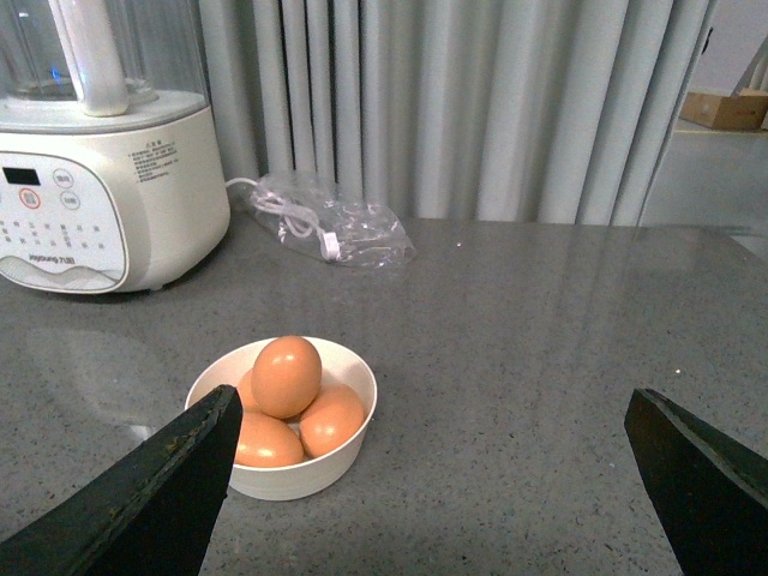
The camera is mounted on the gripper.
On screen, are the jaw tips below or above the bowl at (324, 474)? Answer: above
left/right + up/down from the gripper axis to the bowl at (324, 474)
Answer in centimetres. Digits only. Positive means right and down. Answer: (-4.3, 15.8)
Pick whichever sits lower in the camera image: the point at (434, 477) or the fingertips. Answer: the point at (434, 477)
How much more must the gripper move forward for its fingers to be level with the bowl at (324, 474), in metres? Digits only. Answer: 0.110
